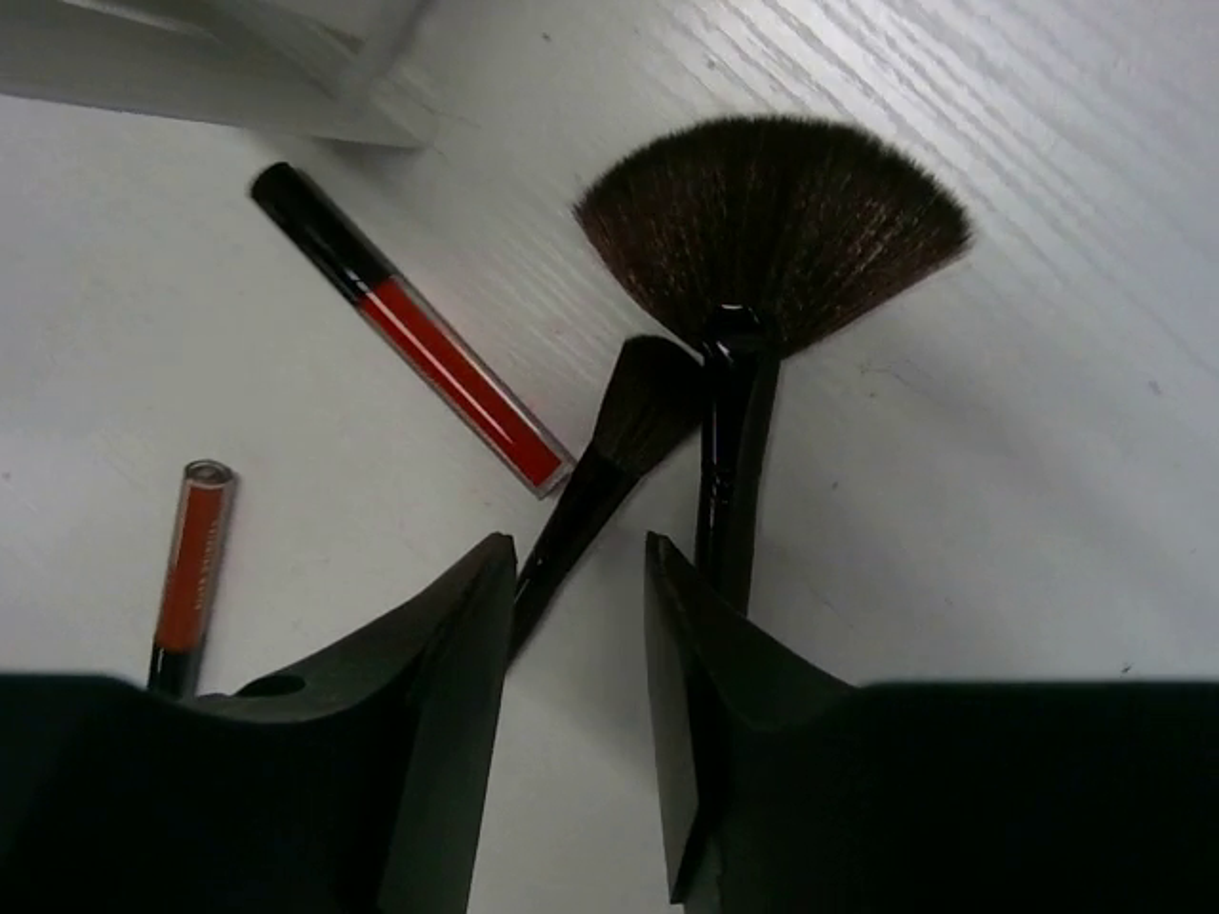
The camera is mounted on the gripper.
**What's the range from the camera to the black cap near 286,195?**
Maybe 0.181 m.

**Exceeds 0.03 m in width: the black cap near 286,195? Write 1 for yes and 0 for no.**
0

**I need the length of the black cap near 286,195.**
I make the black cap near 286,195 about 0.039 m.

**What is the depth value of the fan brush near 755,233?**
Depth: 0.162 m.

